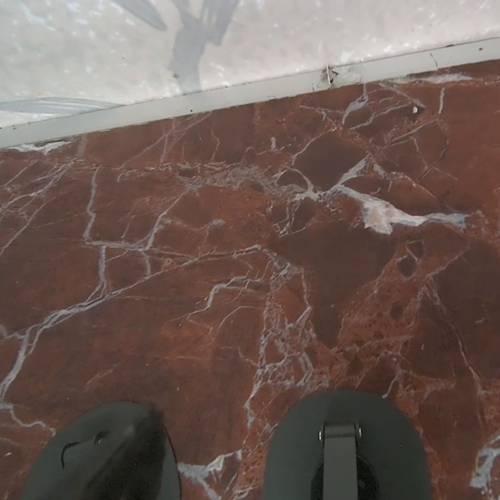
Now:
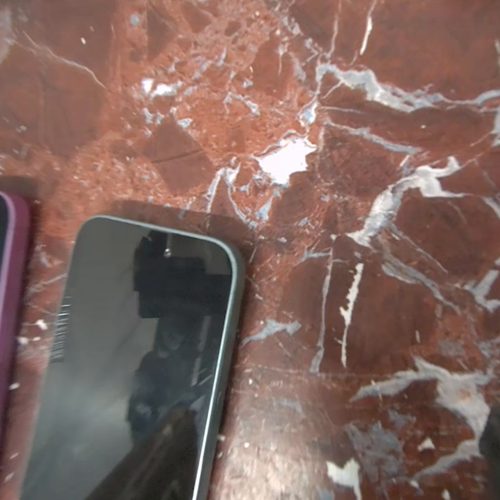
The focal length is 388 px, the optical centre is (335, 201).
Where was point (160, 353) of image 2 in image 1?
out of view
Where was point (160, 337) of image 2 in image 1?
out of view
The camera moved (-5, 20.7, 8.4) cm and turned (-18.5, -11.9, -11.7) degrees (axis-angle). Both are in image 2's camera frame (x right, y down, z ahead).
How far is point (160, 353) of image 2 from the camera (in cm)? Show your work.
Match in image 1: out of view, so can't triangulate
Depth by eye: about 13.7 cm
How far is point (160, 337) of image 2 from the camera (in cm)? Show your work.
Match in image 1: out of view, so can't triangulate
Depth by eye: about 13.7 cm
